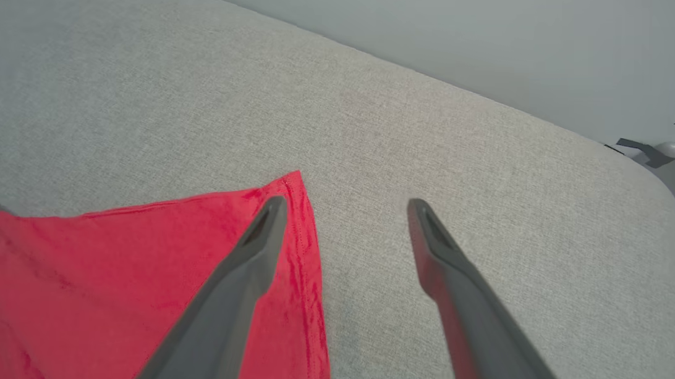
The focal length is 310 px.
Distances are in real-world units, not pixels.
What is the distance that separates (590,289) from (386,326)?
19.4 centimetres

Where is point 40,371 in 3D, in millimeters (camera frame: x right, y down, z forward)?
(-217, 134, 211)

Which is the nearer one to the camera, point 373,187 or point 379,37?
point 373,187

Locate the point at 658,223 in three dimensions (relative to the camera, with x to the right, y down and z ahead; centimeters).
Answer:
(34.7, 3.7, 31.8)

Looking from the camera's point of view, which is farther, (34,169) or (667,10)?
(667,10)

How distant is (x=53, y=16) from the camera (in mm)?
344

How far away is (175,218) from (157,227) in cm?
1.6

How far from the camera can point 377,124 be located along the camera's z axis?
0.319 metres

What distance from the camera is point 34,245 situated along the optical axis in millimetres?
244

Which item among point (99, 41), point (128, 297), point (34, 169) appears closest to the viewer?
point (128, 297)

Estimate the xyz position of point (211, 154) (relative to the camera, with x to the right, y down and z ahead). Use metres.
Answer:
(-0.120, -0.033, 0.286)

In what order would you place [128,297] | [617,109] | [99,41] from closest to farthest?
[128,297], [99,41], [617,109]

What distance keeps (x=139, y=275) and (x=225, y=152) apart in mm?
126

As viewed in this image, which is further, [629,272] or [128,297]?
[629,272]

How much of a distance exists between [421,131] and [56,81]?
39.4 cm

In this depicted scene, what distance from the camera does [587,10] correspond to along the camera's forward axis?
38.6 centimetres

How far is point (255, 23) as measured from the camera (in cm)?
37.2

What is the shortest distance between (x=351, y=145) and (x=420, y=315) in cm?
16.5

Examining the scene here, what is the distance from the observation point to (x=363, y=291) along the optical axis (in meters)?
0.253

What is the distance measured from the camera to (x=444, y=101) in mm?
349

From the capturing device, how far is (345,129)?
1.020 feet

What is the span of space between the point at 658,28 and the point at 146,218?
635 mm

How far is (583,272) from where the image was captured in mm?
279
